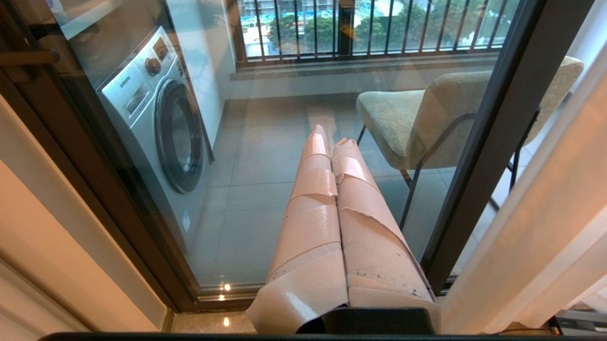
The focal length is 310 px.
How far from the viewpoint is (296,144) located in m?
0.74

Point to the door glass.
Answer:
(265,157)
